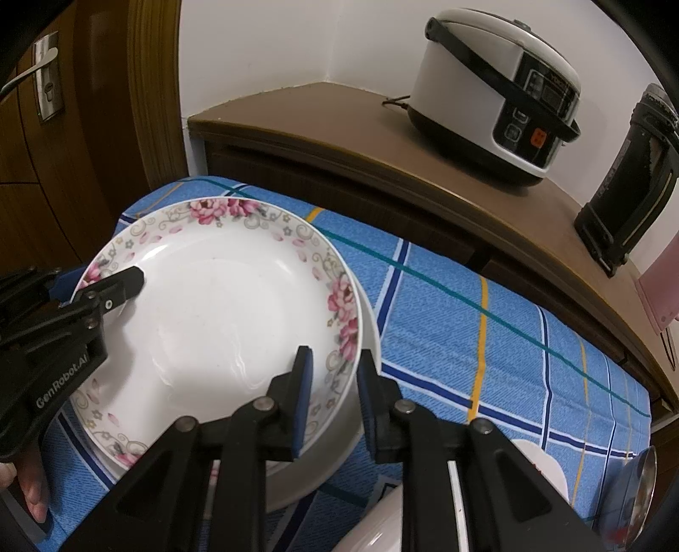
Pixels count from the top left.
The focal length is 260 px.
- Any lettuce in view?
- No.
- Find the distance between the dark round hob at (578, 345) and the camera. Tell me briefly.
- I'd need a view that shows the dark round hob, and this one doesn't.
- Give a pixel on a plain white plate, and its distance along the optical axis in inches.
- (348, 429), 4.4 inches
